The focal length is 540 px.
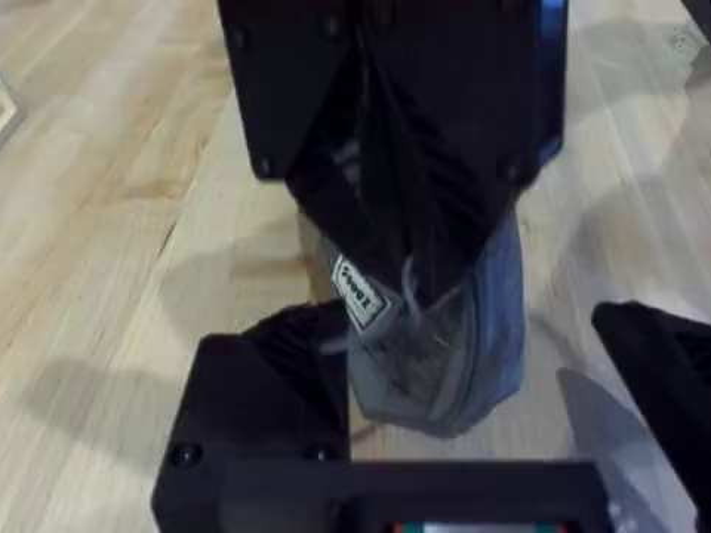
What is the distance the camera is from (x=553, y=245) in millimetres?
302

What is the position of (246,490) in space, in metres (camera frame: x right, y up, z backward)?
(-0.021, -0.044, -0.105)

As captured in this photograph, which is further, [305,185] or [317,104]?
[305,185]

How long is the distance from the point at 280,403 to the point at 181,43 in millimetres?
435

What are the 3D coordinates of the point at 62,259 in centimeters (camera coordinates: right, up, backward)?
(-17.0, 0.4, -31.1)

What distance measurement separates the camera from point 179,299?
0.287m

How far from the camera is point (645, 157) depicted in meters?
0.348

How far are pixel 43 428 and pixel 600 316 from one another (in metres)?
0.240

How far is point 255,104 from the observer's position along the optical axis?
153mm

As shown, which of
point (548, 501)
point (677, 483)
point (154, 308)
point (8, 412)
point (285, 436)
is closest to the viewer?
point (548, 501)

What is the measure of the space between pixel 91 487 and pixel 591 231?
0.925 feet

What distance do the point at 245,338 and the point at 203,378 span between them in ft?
0.066

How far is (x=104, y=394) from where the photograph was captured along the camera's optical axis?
252 mm

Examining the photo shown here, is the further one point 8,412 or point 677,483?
point 8,412

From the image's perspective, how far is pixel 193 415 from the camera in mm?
136

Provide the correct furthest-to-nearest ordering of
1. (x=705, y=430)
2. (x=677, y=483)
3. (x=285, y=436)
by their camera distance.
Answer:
1. (x=677, y=483)
2. (x=705, y=430)
3. (x=285, y=436)

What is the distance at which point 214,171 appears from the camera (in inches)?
14.14

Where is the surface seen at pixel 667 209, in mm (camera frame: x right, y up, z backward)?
(182, 33, -317)

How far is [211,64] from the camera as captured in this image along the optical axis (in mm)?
453

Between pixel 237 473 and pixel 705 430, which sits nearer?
pixel 237 473

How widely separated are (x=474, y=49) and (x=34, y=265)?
0.945 ft

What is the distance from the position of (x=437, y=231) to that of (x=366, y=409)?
11.0cm

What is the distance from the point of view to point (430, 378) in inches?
8.10
